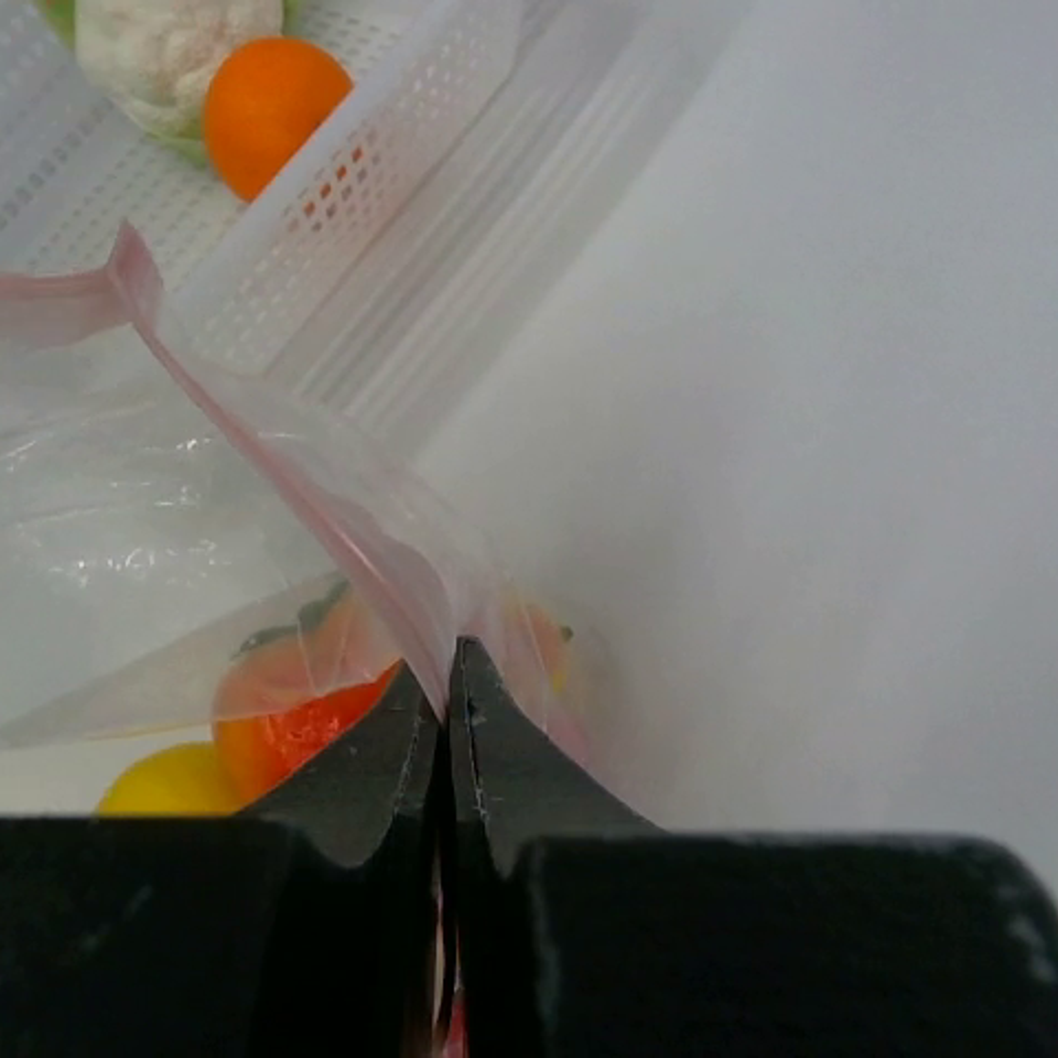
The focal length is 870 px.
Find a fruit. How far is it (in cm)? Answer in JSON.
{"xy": [276, 89], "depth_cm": 38.2}
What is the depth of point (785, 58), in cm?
41.8
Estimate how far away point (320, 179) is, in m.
0.340
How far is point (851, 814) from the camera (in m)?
0.296
